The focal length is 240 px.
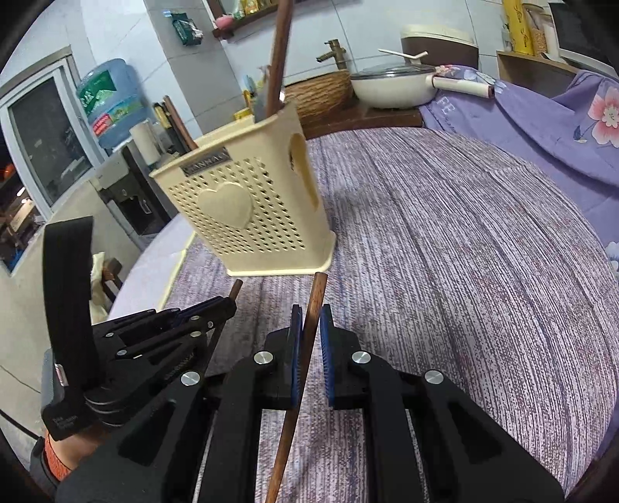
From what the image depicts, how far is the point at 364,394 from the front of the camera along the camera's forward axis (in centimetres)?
6.3

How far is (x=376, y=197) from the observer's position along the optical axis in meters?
0.301

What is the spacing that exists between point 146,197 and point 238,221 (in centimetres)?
82.7

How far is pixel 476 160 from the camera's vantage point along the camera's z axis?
293mm

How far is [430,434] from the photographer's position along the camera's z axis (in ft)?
0.145

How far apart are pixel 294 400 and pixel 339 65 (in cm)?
108.7

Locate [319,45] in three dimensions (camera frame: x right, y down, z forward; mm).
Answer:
(47, -910, 774)

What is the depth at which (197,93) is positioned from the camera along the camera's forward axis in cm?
75.8

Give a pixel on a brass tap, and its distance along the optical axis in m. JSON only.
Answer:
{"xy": [335, 48], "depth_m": 0.706}

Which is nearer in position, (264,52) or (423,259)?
(423,259)

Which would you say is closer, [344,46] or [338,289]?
[338,289]

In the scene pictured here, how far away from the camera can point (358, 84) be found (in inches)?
22.58

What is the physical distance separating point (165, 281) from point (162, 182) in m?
0.199

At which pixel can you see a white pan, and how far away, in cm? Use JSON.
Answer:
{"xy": [395, 86], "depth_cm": 50.8}

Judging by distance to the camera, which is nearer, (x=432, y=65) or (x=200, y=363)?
(x=200, y=363)

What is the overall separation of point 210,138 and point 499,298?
31.8cm

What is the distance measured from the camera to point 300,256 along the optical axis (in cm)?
23.2

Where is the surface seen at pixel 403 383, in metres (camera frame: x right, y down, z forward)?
(0.031, 0.044, 0.066)

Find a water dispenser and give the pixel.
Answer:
[116,104]

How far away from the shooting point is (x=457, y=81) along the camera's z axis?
1.329 ft
